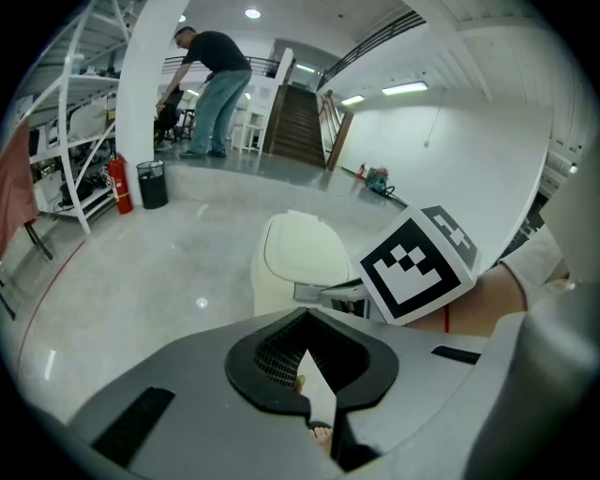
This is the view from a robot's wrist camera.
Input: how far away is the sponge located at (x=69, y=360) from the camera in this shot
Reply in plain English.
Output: The camera can't see the sponge from here.
Input: is the bin located at (x=300, y=252) further away than 0.23 meters from cam
Output: yes
